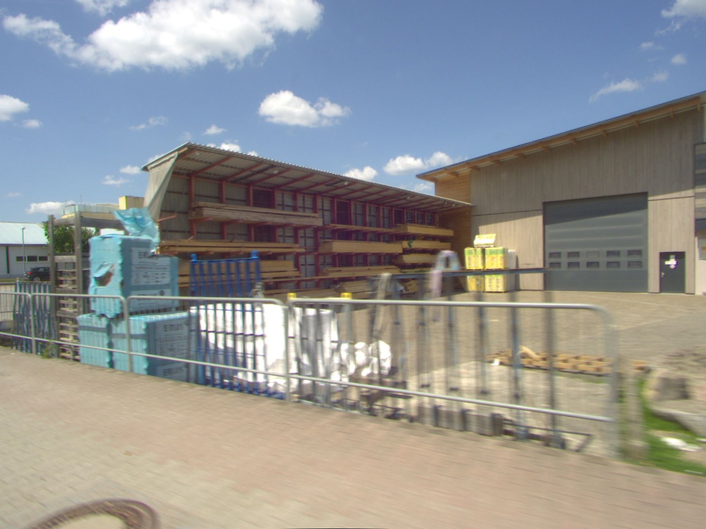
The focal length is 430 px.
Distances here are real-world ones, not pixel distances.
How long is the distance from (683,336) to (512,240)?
18.8 metres

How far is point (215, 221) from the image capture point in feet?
57.0

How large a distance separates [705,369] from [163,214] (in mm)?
15485

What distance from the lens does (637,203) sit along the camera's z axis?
25568 millimetres

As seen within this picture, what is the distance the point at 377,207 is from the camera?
26369 mm

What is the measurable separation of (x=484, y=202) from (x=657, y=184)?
9.68 metres

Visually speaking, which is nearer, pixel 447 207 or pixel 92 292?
pixel 92 292

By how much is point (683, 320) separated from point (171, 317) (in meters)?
15.7

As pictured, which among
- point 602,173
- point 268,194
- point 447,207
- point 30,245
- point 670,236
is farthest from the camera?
point 30,245

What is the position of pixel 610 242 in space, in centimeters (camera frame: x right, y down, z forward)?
(1520, -125, 2641)

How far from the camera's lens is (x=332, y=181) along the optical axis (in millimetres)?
19451

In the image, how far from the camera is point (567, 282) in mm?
27857

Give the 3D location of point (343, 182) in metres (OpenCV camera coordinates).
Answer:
(-0.49, -3.65, 20.19)

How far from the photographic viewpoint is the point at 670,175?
24364 millimetres

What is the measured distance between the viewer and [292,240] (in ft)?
68.2

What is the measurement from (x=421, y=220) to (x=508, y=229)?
228 inches

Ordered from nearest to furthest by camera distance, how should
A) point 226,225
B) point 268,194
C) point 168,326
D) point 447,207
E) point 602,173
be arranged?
point 168,326 < point 226,225 < point 268,194 < point 602,173 < point 447,207

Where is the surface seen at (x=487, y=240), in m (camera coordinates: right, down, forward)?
(8.49, -1.42, 27.89)

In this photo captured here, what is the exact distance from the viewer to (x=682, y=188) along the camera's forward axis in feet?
78.9

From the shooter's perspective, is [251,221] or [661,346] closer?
[661,346]

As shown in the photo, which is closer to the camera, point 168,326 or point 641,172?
point 168,326

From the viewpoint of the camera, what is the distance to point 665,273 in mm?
24716

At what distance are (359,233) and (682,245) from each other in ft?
56.9
